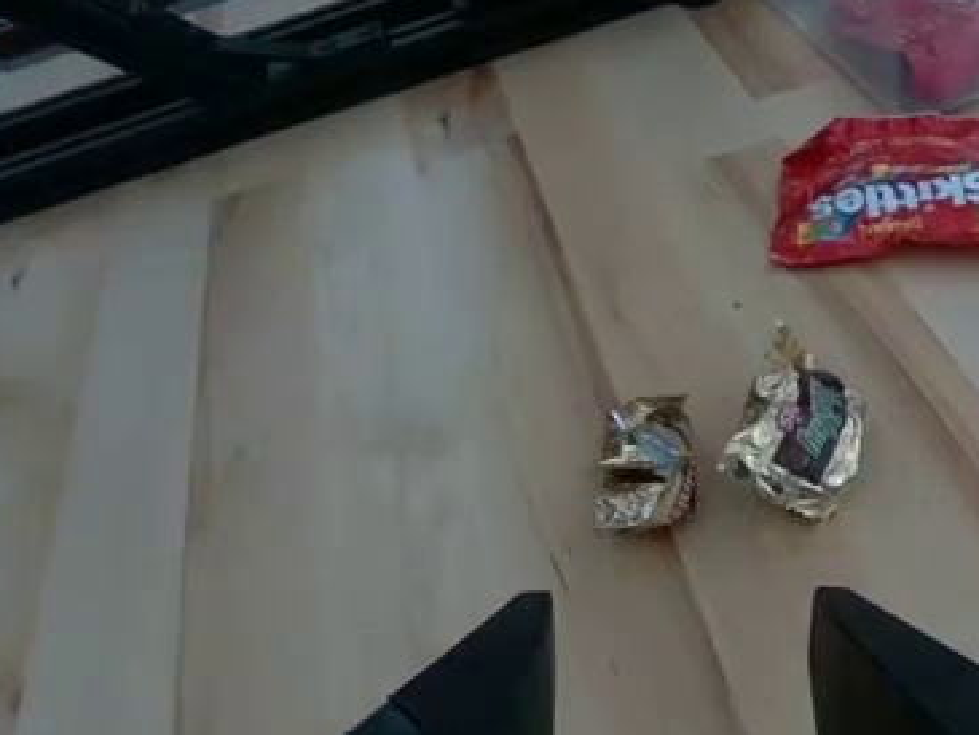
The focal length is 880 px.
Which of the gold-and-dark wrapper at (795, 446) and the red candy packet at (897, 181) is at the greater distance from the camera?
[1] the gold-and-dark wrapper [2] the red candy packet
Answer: 2
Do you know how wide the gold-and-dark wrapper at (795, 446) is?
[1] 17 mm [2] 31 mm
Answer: 2
